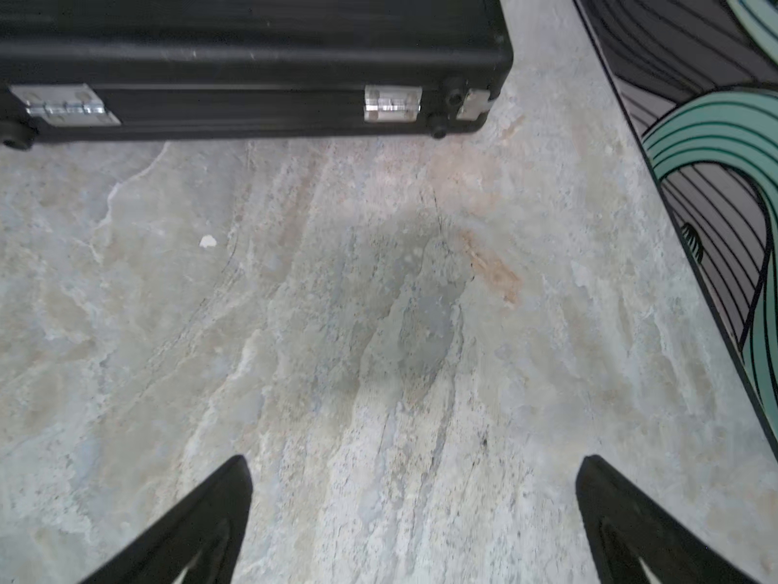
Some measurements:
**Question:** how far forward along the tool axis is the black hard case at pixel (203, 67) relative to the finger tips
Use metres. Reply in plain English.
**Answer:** Looks like 0.123m.

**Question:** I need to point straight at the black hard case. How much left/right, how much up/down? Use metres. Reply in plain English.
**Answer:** Roughly 0.101m left and 0.106m up.

